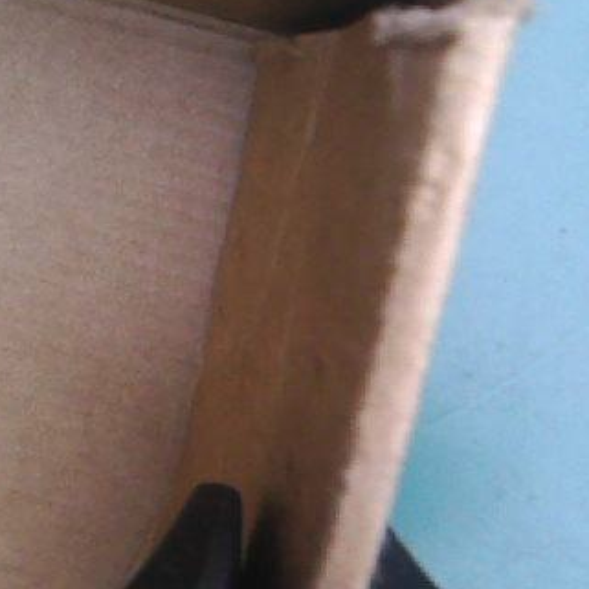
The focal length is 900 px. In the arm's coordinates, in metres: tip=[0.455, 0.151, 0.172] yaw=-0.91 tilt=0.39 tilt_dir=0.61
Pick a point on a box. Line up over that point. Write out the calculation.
Box: pixel (74, 210)
Going straight down, the gripper lands at: (279, 551)
Offset right in the image ~ -0.037 m
Offset up in the image ~ 0.052 m
Image right, in the arm's axes = (cos(yaw), sin(yaw)) = (cos(-0.91), sin(-0.91)) = (0.614, -0.790)
Image up, in the arm's axes = (-sin(yaw), cos(yaw)) = (0.790, 0.614)
Move = offset right * image right + offset up * image up = -0.037 * (0.614, -0.790) + 0.052 * (0.790, 0.614) = (0.018, 0.061) m
Goal = tip + move = (0.455, 0.151) + (0.018, 0.061) = (0.473, 0.212) m
Distance to move = sqrt(0.018**2 + 0.061**2) = 0.064 m
Lined up before moving (within 0.02 m)? 0.064 >= 0.02, so no
